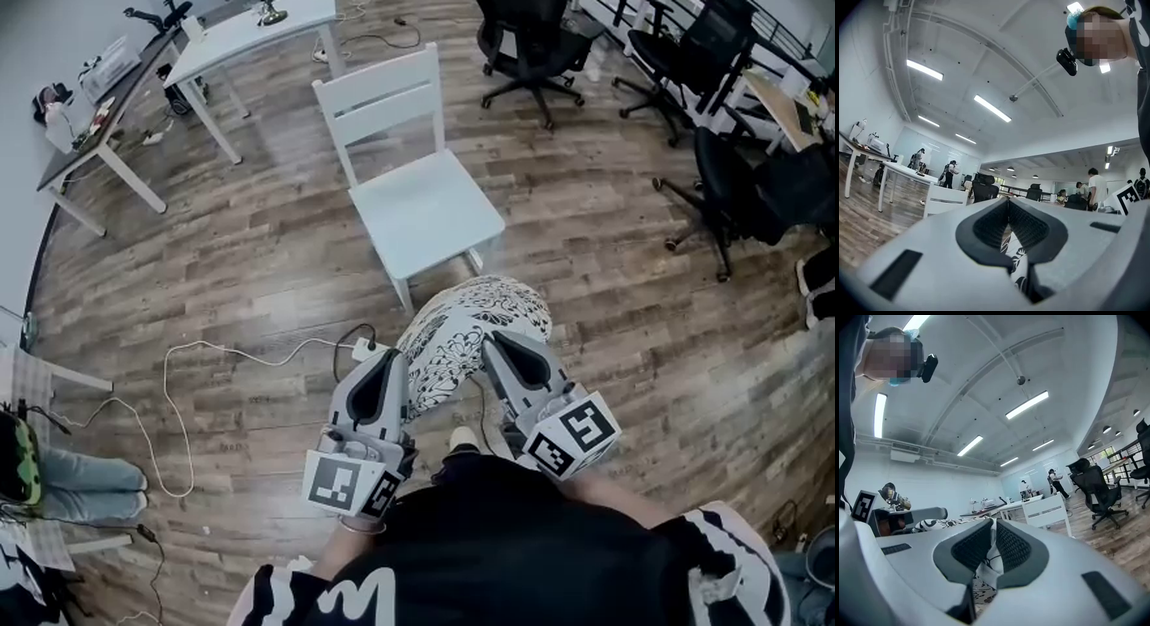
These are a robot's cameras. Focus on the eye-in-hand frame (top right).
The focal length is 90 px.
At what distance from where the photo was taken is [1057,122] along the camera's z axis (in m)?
2.466

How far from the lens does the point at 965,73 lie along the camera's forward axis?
2190 mm

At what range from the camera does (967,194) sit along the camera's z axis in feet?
2.778

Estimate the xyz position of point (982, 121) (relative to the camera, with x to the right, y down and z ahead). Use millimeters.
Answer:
(-608, -1690, 4389)

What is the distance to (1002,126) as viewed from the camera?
435.9 centimetres

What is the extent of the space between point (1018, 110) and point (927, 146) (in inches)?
198.75

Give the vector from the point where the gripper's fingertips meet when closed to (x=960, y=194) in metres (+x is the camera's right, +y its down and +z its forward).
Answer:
(-0.342, 0.309, 0.698)

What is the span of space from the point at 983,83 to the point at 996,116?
154.6cm

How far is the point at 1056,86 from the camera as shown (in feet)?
5.416

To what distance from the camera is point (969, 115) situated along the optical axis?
13.695ft

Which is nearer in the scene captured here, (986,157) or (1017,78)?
(1017,78)

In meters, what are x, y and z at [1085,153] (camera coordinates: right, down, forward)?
(4.980, -0.106, 3.619)

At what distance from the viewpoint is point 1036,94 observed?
2234 mm

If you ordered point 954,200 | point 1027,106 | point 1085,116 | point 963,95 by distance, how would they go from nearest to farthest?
point 954,200 < point 1085,116 < point 1027,106 < point 963,95

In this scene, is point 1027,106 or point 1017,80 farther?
point 1027,106

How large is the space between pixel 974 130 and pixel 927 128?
109.05 inches

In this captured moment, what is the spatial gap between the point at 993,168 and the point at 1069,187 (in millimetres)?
5585

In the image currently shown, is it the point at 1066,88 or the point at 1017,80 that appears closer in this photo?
the point at 1066,88

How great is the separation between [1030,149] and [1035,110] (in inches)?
57.07

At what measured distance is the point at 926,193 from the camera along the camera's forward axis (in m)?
2.666

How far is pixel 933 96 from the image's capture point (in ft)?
11.074

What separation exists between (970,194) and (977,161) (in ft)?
8.449

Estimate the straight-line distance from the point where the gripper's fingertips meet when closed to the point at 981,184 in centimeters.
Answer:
145.2

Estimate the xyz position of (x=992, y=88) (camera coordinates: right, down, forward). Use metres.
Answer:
(-0.123, -2.127, 2.566)

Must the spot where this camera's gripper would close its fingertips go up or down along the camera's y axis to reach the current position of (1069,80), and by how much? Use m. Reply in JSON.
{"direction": "up", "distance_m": 1.882}

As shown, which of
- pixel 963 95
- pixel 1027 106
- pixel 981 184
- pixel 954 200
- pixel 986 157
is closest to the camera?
pixel 954 200

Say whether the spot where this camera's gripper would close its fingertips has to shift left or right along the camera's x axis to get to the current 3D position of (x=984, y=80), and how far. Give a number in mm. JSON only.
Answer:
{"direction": "left", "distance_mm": 375}
